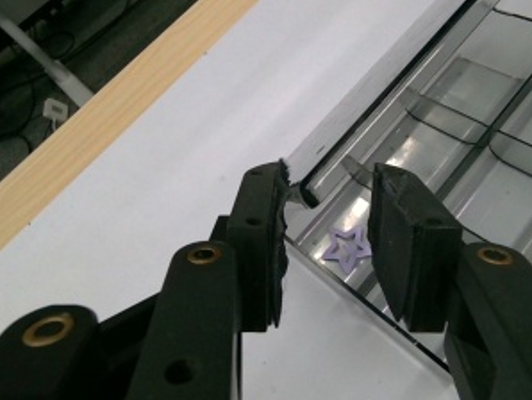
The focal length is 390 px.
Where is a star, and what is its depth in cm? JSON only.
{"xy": [345, 250], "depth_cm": 22.6}
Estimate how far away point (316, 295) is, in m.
0.220
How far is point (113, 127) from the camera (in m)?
0.362
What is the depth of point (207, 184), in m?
0.277
